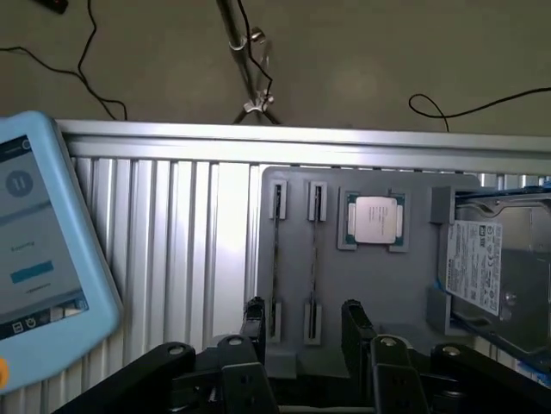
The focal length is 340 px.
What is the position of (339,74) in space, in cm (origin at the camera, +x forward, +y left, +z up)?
(116.6, -22.4, 47.0)

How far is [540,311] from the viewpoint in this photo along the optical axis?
0.186 m

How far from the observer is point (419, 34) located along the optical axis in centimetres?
116.7

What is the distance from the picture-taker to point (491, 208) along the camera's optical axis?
0.778 ft

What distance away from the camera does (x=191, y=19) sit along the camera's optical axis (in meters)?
1.177

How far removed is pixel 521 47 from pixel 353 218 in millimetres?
1289

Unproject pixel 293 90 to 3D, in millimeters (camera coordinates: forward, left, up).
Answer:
(1165, -63, 412)

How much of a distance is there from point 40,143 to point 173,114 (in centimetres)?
93.4

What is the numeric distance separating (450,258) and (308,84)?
999 millimetres

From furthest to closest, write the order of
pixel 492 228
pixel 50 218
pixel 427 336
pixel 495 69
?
pixel 495 69 > pixel 427 336 > pixel 50 218 > pixel 492 228

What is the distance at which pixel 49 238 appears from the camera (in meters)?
0.293

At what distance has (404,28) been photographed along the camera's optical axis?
1169mm

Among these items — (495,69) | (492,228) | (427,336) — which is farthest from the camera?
(495,69)

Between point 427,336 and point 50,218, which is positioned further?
point 427,336

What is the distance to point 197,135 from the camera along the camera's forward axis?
32.8cm

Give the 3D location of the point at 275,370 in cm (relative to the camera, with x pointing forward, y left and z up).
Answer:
(29.6, 0.0, -14.0)

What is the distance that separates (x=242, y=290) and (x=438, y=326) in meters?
0.179

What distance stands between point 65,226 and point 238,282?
6.31 inches

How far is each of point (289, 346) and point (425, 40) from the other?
122.3cm

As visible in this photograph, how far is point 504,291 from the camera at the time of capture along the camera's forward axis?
0.216 metres

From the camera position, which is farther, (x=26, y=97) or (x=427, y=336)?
(x=26, y=97)

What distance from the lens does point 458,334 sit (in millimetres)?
280

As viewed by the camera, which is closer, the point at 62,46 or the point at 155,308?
the point at 155,308
